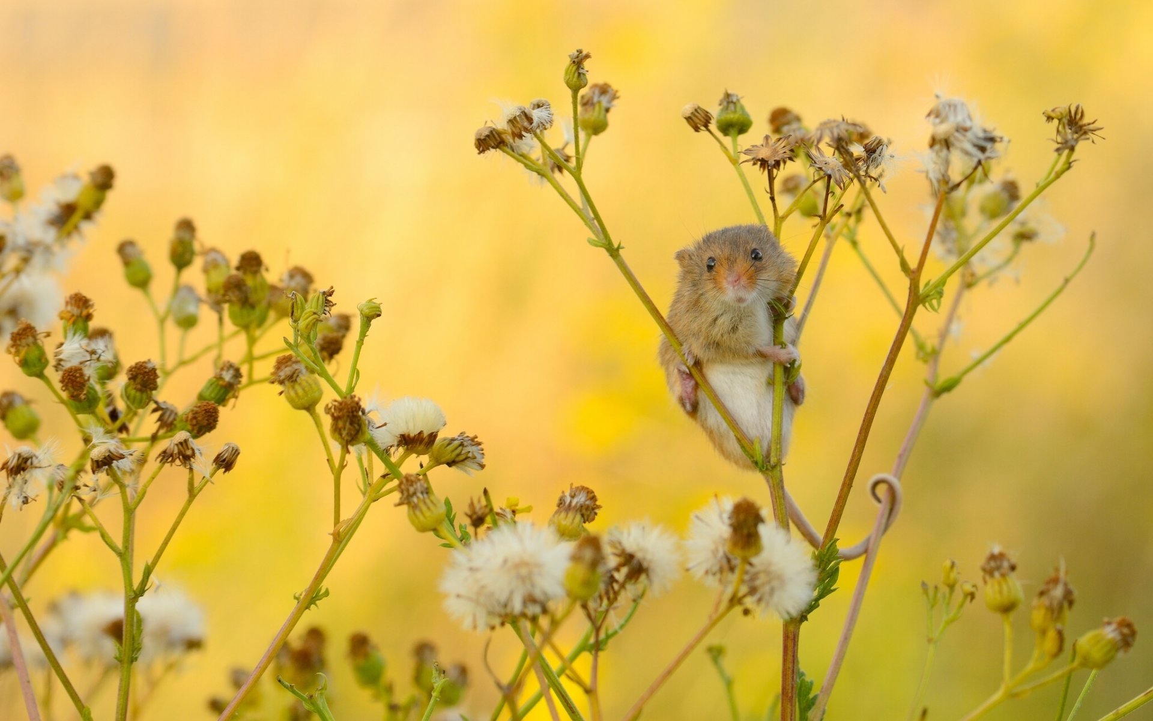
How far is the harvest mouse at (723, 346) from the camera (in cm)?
187.0
